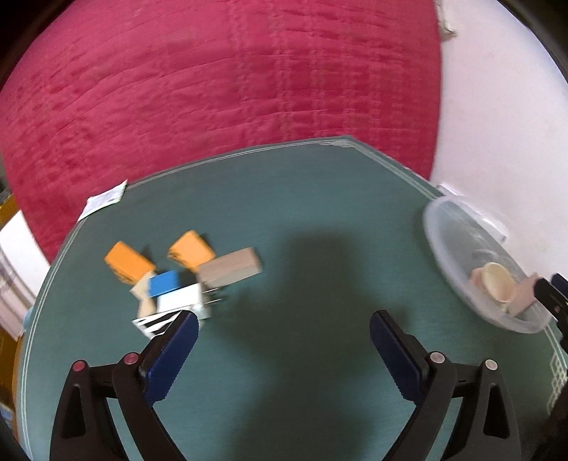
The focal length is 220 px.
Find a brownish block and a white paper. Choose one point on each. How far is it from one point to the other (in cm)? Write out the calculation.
Brownish block: at (231, 268), depth ≈ 20.8 cm
White paper: at (113, 195), depth ≈ 41.1 cm
Offset across the image ≈ 40.7 cm
Depth offset = 41.1 - 20.8 = 20.3 cm
Total distance = √(offset across the image² + depth offset²) = √(40.7² + 20.3²) = 45.5 cm
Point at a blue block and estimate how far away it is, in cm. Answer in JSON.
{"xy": [166, 282], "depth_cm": 18.2}
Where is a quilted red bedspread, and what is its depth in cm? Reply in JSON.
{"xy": [222, 87], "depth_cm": 42.6}
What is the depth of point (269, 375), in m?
0.145
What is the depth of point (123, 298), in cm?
20.2
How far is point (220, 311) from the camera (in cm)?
18.9
